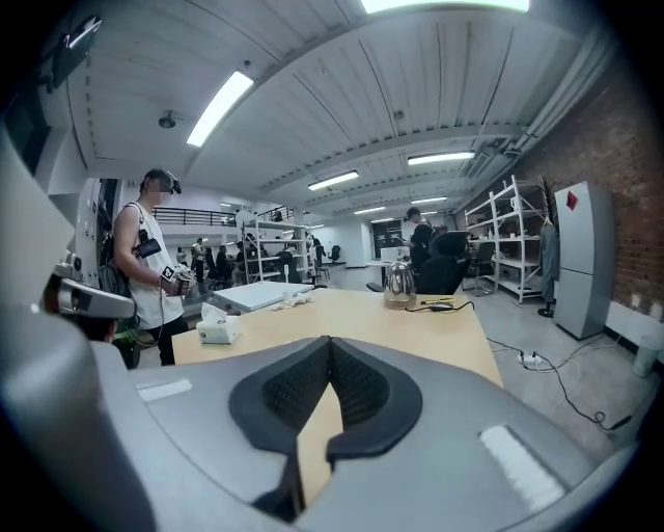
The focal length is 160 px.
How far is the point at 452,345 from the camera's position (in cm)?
34.5

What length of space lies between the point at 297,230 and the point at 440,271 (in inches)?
168.13

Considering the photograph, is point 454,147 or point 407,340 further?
point 454,147

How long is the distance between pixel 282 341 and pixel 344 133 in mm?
2756

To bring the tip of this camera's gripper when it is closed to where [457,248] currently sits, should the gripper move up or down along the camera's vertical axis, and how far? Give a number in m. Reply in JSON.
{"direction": "up", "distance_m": 0.119}

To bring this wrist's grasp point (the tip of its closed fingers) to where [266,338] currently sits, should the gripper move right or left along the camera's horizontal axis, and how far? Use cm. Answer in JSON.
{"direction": "left", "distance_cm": 23.5}

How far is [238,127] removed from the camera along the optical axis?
5.073ft

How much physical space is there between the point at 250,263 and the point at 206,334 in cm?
341.0

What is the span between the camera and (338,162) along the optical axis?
8.633ft

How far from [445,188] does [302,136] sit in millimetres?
4177

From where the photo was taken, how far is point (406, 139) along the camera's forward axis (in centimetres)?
202.9

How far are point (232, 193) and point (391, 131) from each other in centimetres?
366.8

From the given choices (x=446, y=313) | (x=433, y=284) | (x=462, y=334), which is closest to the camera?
(x=462, y=334)

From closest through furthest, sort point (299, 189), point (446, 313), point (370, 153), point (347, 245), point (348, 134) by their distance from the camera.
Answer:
point (446, 313) → point (348, 134) → point (370, 153) → point (299, 189) → point (347, 245)

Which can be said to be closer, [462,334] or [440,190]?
[462,334]

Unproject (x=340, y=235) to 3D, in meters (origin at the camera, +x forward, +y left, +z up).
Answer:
(5.195, -0.246, 0.839)

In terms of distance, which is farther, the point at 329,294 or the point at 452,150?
the point at 452,150

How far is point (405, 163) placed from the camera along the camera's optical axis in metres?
2.943

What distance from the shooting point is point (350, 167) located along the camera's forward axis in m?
3.120

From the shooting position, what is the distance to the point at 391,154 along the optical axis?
102.68 inches

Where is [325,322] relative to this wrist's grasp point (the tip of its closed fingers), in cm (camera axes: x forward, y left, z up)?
(50.6, 2.7, -20.1)

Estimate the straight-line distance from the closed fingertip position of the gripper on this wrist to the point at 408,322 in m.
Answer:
0.539

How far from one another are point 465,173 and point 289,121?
3979mm

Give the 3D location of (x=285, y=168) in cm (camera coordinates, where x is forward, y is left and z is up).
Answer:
(291.1, 98.8, 189.8)

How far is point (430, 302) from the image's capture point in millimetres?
655

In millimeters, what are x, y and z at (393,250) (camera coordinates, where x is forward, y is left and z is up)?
(2520, -1008, 158)

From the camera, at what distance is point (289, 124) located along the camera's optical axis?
1.728m
